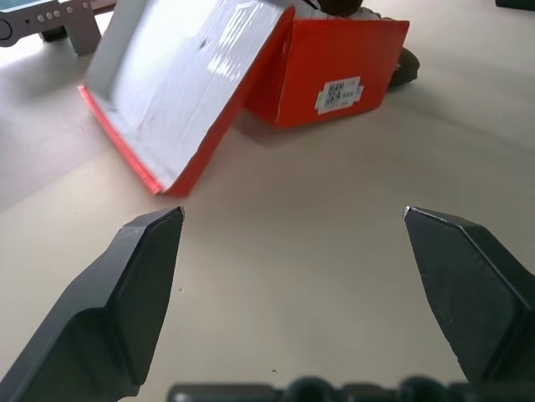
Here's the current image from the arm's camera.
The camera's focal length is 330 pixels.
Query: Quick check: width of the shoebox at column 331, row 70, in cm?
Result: Approximately 7.8 centimeters
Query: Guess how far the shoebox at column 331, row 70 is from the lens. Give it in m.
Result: Approximately 0.243 meters
